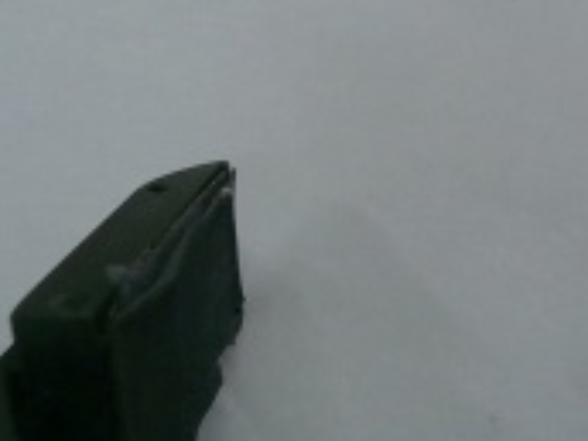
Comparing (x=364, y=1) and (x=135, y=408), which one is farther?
(x=364, y=1)

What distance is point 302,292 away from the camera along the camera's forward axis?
0.337ft

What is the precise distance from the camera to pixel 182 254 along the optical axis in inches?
2.97

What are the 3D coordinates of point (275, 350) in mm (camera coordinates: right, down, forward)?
(-2, 17, 100)

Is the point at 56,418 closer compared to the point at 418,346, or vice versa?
the point at 56,418

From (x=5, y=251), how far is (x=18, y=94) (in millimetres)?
25

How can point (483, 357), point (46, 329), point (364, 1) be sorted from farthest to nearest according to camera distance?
point (364, 1) → point (483, 357) → point (46, 329)

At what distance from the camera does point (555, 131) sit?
0.116 m

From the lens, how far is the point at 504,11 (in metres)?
0.127

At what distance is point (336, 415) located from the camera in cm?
10.5

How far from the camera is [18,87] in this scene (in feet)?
0.389

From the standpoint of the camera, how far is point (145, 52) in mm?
118

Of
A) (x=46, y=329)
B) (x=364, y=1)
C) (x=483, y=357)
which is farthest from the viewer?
(x=364, y=1)

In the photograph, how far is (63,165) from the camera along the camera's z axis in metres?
0.112

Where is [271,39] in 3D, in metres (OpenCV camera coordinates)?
(-0.003, -0.029, 0.122)

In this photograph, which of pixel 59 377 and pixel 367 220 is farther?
pixel 367 220

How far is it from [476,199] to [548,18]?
0.038 meters

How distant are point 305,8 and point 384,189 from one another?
0.039 m

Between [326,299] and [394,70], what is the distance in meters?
0.043

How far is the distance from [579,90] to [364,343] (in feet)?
0.181

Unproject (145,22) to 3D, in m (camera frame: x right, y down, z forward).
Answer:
(-0.023, -0.032, 0.122)

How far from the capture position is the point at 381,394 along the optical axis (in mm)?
105

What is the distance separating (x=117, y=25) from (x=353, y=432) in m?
0.072
